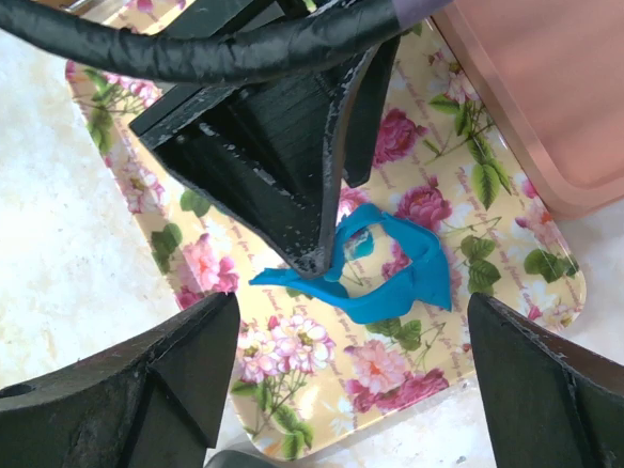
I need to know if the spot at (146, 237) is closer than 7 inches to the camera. No.
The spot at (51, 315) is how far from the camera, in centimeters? 34.7 centimeters.
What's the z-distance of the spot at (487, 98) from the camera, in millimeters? 228 millimeters.
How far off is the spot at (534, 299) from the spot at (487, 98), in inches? 4.4 inches.
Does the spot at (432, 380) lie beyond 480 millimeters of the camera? No.
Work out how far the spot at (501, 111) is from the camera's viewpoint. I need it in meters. 0.217 meters.
